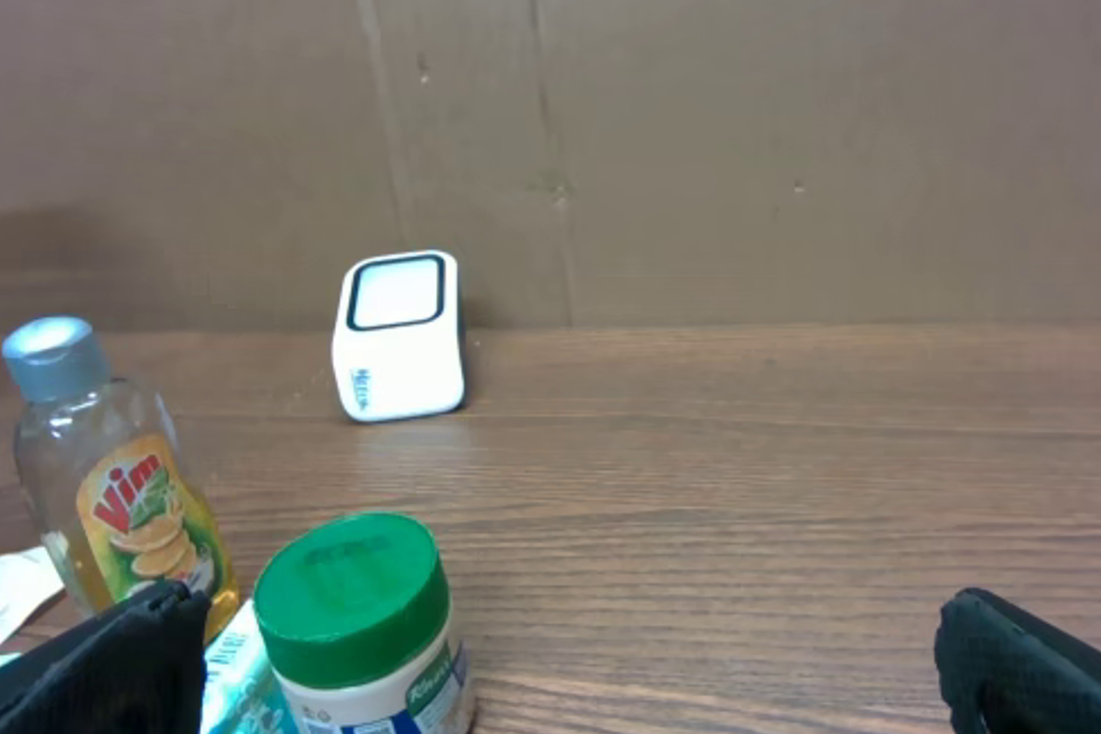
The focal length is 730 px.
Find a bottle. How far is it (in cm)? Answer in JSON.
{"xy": [118, 512], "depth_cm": 30.6}
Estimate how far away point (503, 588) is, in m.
0.365
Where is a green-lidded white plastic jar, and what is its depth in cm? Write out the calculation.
Pixel: (354, 597)
Edges: (276, 672), (452, 623)
Apparent span = √((452 - 276)² + (672 - 623)²) = 183 px
Real span ≈ 6.0 cm
Depth = focal length × real span / apparent span = 730 × 6.0 / 183 = 23.9 cm
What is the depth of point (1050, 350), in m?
0.534
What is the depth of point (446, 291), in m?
0.549
